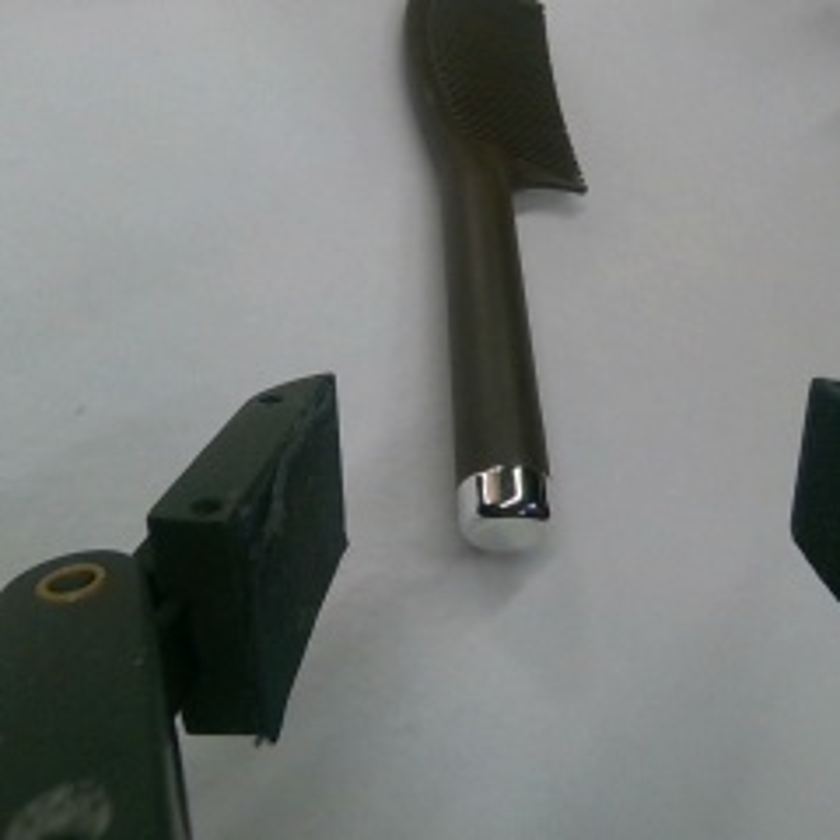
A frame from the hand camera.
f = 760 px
If the two were slid sideways, each keeping its distance from the camera, until they overlapped in the picture, which of the shiny silver cap at (502, 495) or the black comb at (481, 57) would be on top?
[A] the black comb
[B] the shiny silver cap
B
If the shiny silver cap at (502, 495) and the black comb swapped places, would the shiny silver cap at (502, 495) look bigger to the camera afterward?
[A] no
[B] yes
A
Suppose a haze effect is added that grows stronger toward the bottom of the picture; which of the shiny silver cap at (502, 495) or the black comb looks hazier?
[A] the black comb
[B] the shiny silver cap
B
